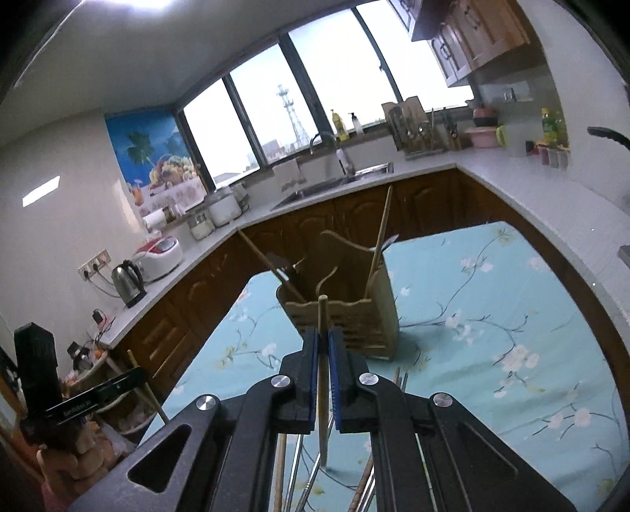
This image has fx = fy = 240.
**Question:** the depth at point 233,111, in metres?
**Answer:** Around 1.807 metres

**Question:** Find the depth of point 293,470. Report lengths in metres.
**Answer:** Around 0.223 metres

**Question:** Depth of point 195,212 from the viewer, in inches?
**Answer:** Around 70.2 inches

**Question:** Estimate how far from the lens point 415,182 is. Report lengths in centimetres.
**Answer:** Around 114.1 centimetres

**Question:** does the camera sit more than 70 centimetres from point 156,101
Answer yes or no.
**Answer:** Yes

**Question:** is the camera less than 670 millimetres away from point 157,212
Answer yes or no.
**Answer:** No

